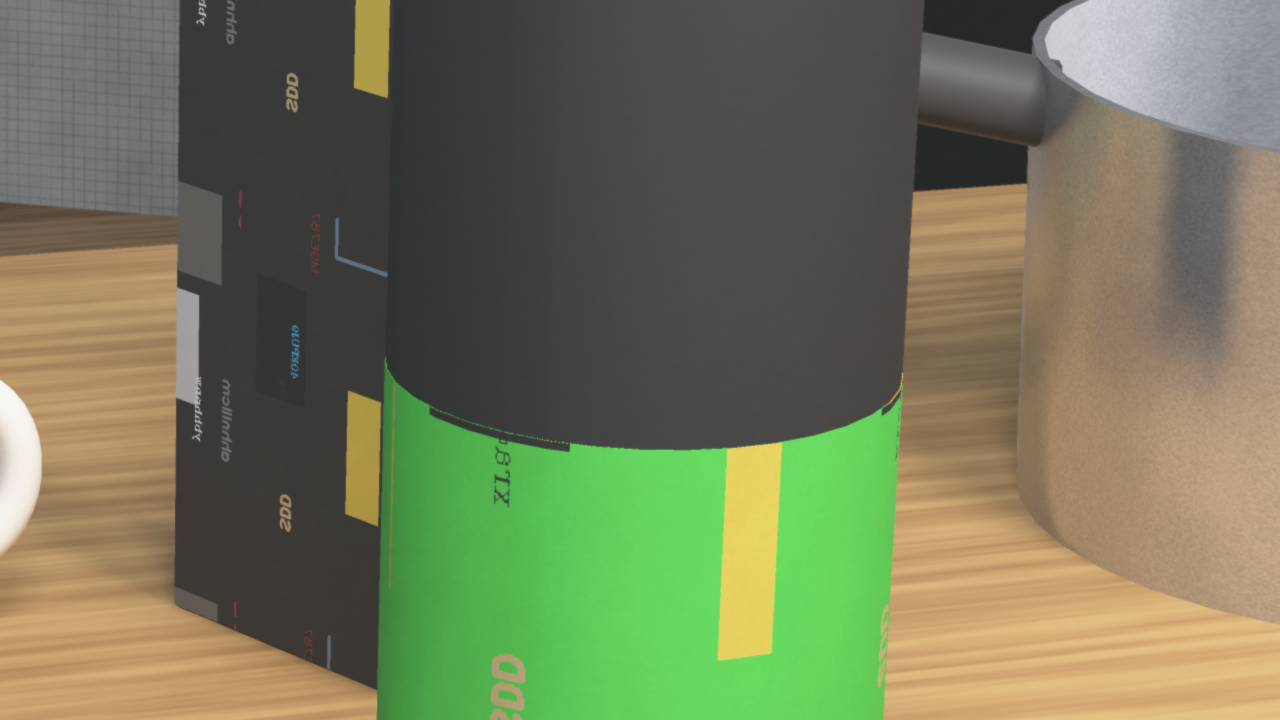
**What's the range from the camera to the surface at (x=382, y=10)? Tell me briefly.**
Roughly 104.7 cm.

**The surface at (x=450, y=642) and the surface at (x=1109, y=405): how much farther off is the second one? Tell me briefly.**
Depth difference is 35.9 cm.

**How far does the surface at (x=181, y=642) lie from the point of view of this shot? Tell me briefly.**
I'd say 111.8 cm.

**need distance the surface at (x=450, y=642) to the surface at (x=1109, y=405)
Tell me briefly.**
About 38.8 cm, straight-line.

